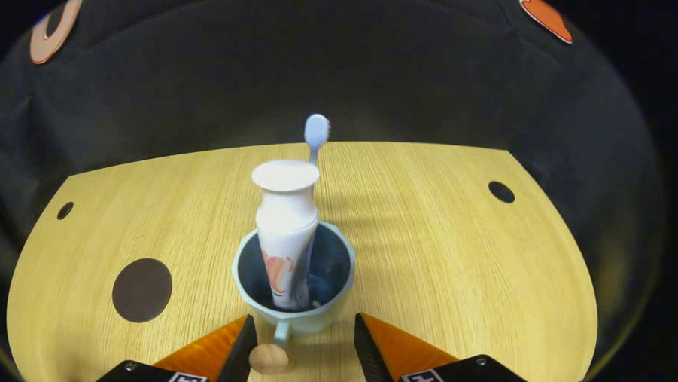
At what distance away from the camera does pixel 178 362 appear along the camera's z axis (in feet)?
0.209

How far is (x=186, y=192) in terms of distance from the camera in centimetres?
31.6

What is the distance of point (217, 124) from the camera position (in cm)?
34.1

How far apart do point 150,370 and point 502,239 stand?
0.400 meters

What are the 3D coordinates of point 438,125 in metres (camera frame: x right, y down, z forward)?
(0.180, -0.135, 0.393)

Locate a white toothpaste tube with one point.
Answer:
(285, 231)

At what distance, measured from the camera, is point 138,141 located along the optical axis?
325mm

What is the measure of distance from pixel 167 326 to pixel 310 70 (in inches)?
15.27

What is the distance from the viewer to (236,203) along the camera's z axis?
30.6 cm

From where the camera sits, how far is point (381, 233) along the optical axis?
0.287 meters

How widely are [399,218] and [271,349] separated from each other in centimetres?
24.2

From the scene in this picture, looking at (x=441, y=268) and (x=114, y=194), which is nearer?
(x=441, y=268)

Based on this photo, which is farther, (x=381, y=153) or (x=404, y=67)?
(x=381, y=153)

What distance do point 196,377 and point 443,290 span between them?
249 millimetres

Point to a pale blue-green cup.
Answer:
(311, 322)

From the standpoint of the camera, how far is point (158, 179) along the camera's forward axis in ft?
1.101

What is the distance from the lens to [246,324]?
0.117 m

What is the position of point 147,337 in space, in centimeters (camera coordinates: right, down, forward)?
(-19.4, 17.0, 14.3)

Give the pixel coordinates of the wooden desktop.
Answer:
(457, 261)

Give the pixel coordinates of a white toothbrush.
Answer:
[315,132]

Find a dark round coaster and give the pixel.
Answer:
[141,289]
